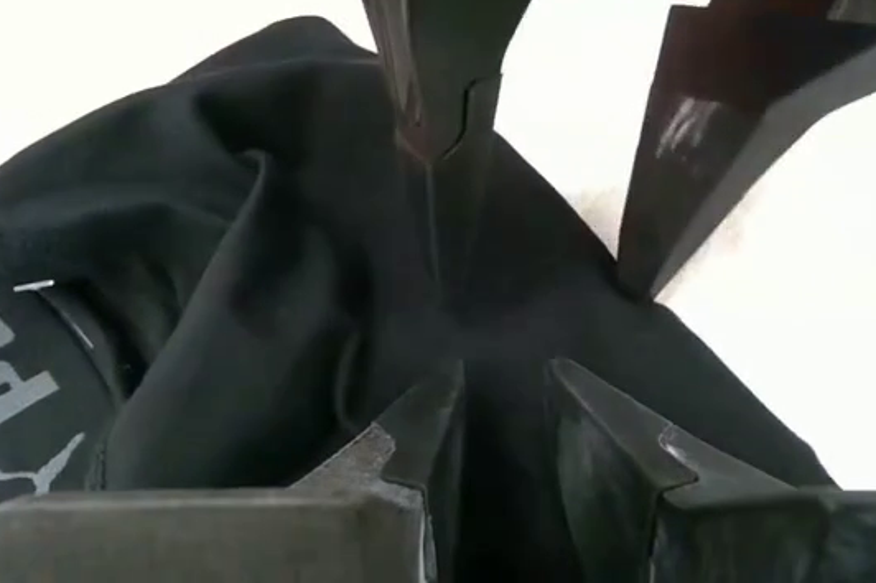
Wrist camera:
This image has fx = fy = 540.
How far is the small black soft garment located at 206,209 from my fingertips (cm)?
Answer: 9.2cm.
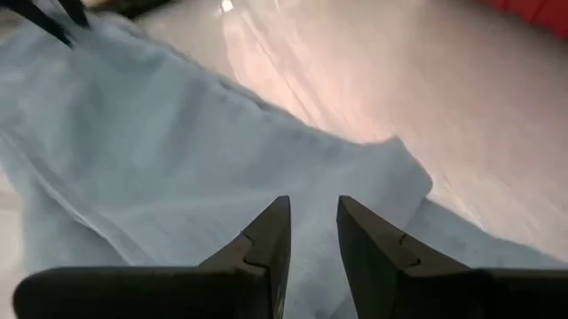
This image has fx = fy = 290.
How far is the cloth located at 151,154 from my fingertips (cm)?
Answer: 24.3cm.
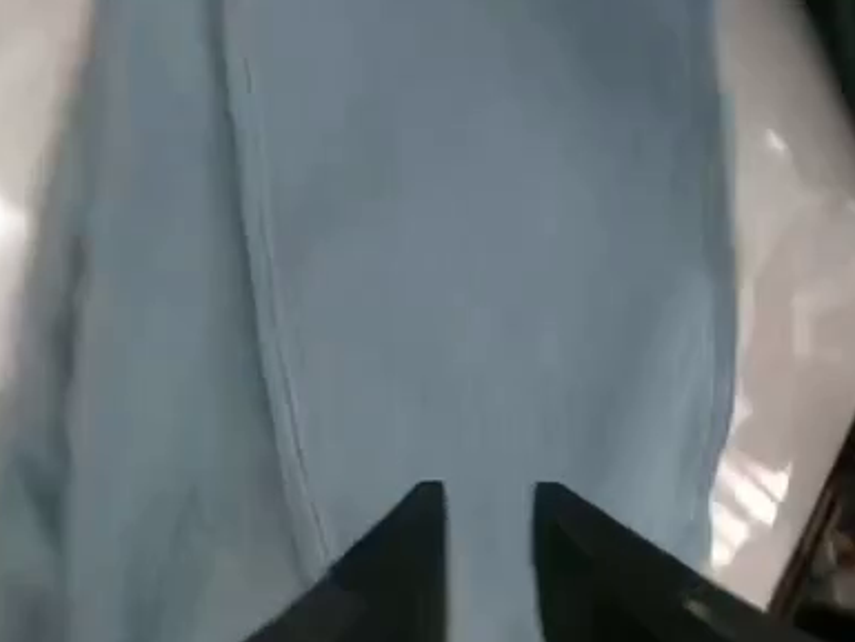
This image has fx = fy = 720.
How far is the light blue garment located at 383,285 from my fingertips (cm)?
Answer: 19.4cm.
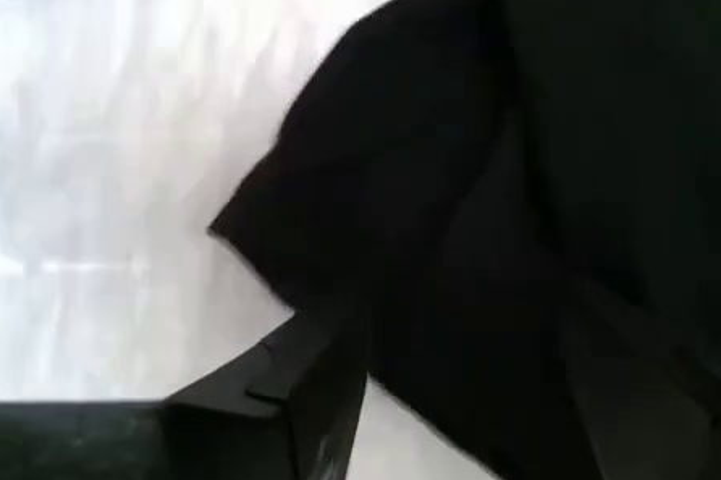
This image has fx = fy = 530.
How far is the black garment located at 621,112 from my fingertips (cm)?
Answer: 6.5cm.
